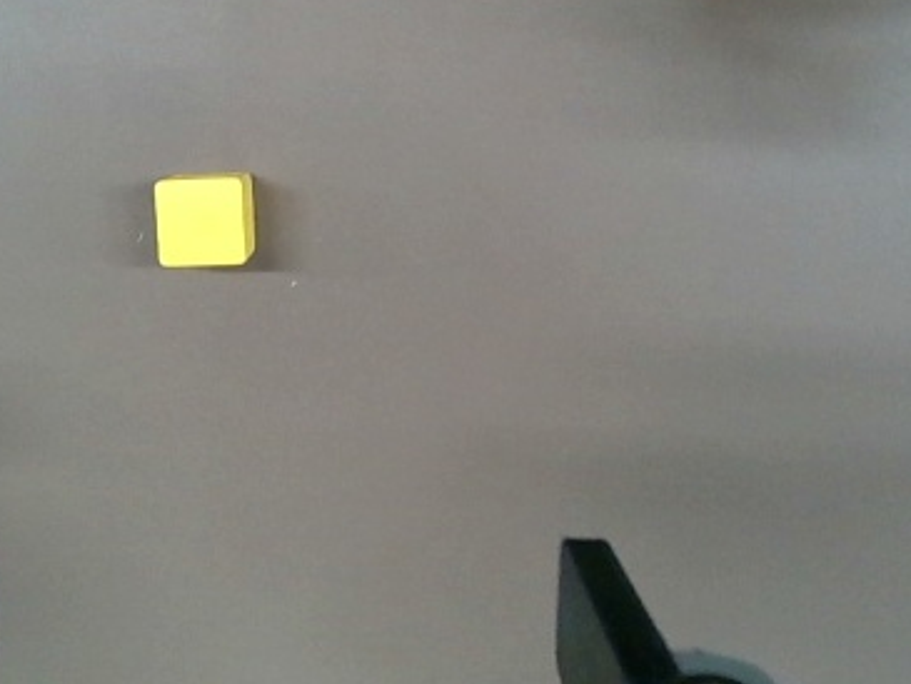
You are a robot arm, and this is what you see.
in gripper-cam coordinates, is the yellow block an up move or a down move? up
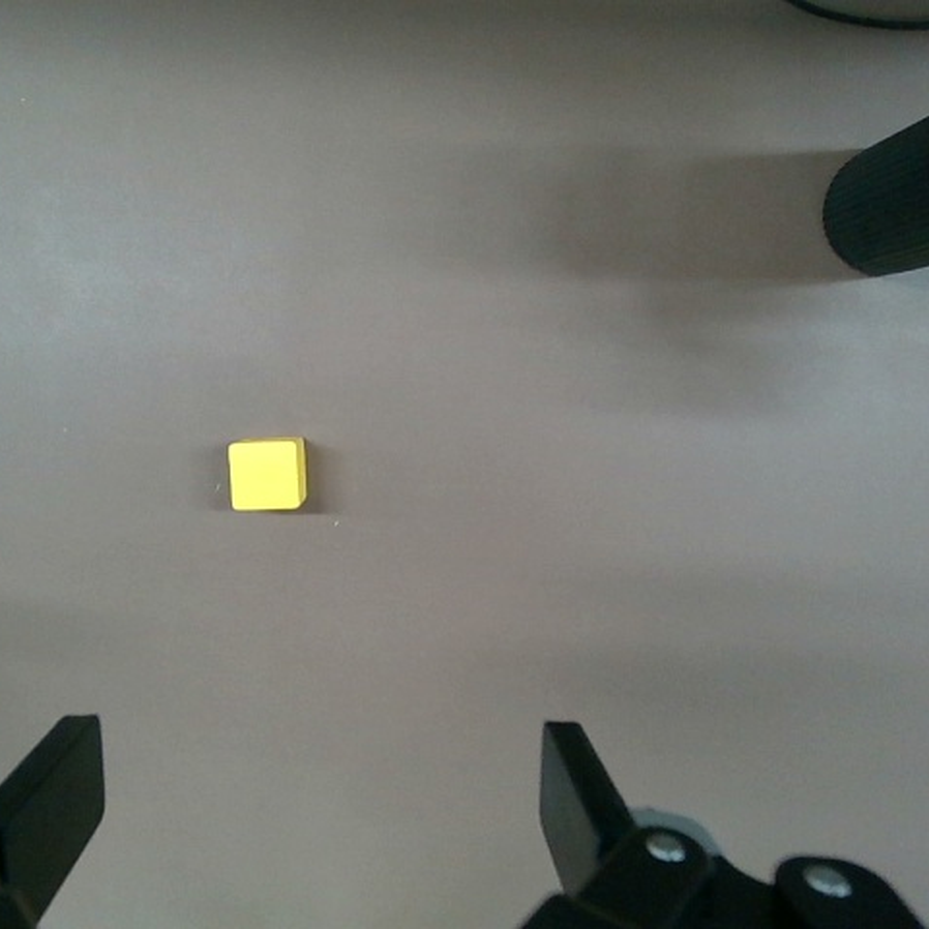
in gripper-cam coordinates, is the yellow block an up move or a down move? up
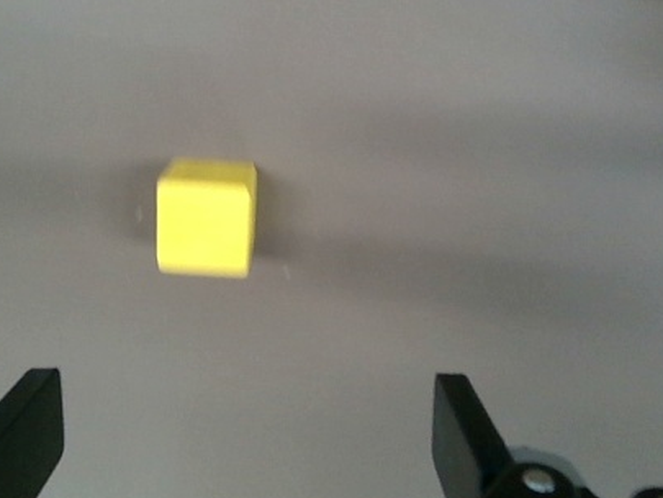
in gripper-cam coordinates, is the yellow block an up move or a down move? up
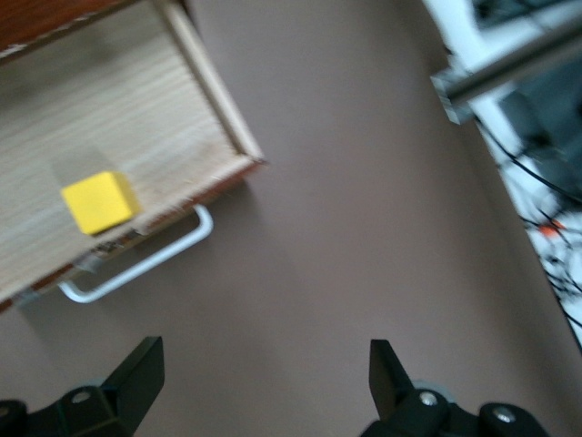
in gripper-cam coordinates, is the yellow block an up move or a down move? up
